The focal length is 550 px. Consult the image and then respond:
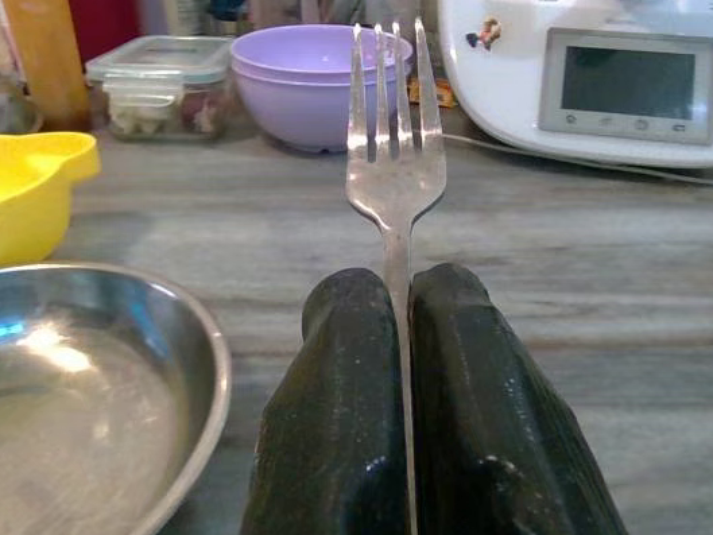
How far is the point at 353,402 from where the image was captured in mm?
62

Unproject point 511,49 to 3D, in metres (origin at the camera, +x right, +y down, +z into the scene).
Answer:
(0.119, -0.167, 0.415)

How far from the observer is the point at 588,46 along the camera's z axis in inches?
16.09

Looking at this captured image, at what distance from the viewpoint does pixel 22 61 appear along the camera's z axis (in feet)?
1.346

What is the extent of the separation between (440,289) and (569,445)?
3.3 centimetres

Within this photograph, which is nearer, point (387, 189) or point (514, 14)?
point (387, 189)

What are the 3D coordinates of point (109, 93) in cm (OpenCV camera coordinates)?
(-19.4, -13.7, 41.7)

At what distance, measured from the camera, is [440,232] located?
0.332 meters

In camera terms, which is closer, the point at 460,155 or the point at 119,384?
the point at 119,384

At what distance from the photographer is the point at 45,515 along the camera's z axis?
0.163 meters

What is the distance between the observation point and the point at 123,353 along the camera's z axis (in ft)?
0.691

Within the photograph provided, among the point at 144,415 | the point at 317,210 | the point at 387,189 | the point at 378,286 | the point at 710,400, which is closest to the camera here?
the point at 378,286

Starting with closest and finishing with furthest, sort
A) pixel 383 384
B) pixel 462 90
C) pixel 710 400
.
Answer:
pixel 383 384
pixel 710 400
pixel 462 90

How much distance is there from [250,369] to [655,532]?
0.488ft

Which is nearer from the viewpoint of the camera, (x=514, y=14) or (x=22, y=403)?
(x=22, y=403)

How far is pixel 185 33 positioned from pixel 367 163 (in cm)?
59.4

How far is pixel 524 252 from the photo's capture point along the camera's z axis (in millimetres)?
316

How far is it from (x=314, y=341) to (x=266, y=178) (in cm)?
32.9

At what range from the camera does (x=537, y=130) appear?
1.325ft

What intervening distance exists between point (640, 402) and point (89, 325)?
222 mm

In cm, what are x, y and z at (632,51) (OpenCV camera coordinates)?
(20.5, -16.0, 40.4)

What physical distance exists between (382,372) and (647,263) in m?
0.294

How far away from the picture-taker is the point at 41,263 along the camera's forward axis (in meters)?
0.225
